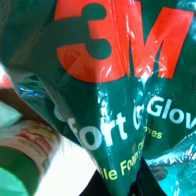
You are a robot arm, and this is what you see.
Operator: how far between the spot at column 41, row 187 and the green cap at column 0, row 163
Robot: 4.7 inches
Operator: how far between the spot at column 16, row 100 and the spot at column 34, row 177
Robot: 3.6 inches
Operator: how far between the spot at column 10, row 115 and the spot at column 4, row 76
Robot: 1.9 inches
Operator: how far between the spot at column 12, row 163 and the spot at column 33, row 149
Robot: 1.0 inches
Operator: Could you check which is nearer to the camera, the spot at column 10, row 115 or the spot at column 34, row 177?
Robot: the spot at column 34, row 177
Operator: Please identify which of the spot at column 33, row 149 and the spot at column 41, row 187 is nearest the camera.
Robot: the spot at column 33, row 149
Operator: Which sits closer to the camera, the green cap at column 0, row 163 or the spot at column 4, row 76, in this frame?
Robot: the green cap at column 0, row 163
